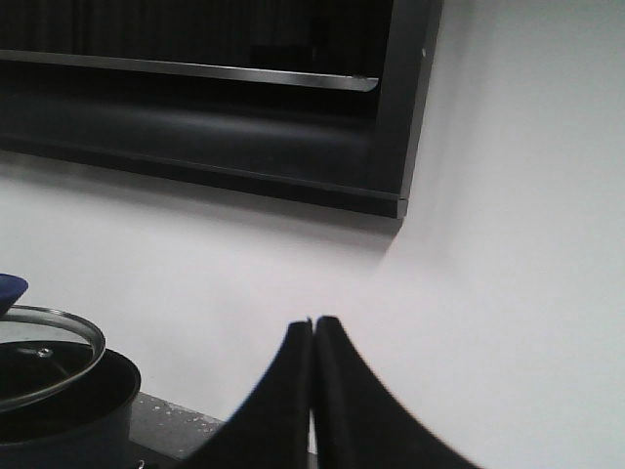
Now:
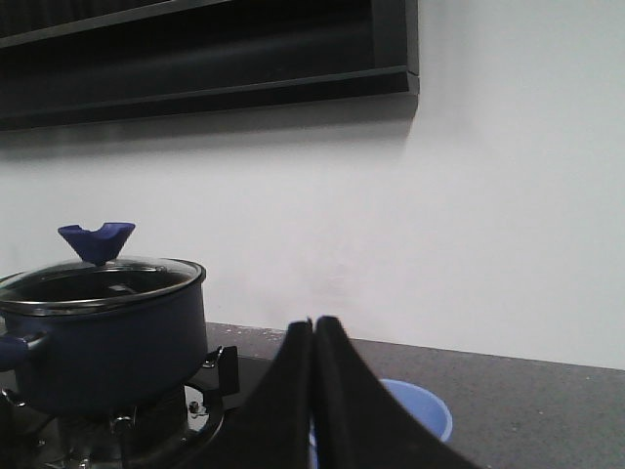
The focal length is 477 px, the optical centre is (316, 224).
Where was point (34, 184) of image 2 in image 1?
out of view
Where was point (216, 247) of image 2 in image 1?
[163, 314]
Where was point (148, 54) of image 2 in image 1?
[134, 104]
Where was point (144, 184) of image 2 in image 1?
[99, 229]
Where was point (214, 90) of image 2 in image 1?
[196, 163]
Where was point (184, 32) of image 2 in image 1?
[176, 93]
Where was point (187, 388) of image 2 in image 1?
out of view
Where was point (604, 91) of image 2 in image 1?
[587, 261]
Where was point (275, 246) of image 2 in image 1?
[227, 329]
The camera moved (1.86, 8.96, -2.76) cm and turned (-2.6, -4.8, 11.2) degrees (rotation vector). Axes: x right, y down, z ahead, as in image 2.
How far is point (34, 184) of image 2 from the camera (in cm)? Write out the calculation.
In image 1: out of view, so can't triangulate
Depth by eye ~ 81.7 cm
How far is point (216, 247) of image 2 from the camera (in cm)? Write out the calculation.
In image 1: (163, 314)
Lens distortion: small
Without the rotation = (163, 314) rotated by (2.6, 4.8, -11.2) degrees = (224, 313)
Disparity in y = 313 - 247 = 66 px
Pixels from centre = 313 - 224 = 89 px
Depth = (focal length * move down - pixels from centre * move ahead) / disparity = (477 * 8.96 - 89 * (-2.76)) / 66 = (4273.92 - (-245.64)) / 66 = 4519.56 / 66 = 68.5 cm
